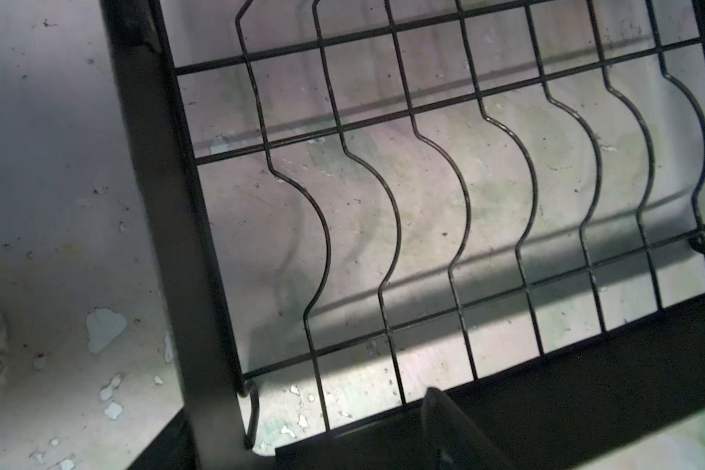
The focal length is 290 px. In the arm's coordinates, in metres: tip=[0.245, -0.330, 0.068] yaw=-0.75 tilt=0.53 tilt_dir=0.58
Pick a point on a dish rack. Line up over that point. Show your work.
Dish rack: pixel (211, 420)
Spot straight below the gripper: (296, 344)
Gap right in the image ≈ -0.032 m
Gap up in the image ≈ -0.004 m
Image right, in the arm's axes = (cos(yaw), sin(yaw)) = (cos(-0.75), sin(-0.75)) = (0.732, -0.682)
Image up, in the arm's axes = (-sin(yaw), cos(yaw)) = (0.682, 0.732)
Move = gap right * image right + gap up * image up = -0.032 * (0.732, -0.682) + (-0.004) * (0.682, 0.732) = (-0.026, 0.019) m
Target = tip + move = (0.245, -0.330) + (-0.026, 0.019) = (0.219, -0.311) m
Length of the move = sqrt((-0.026)^2 + 0.019^2) = 0.032 m
Lined up before the move (within 0.02 m)? 0.032 >= 0.02, so no
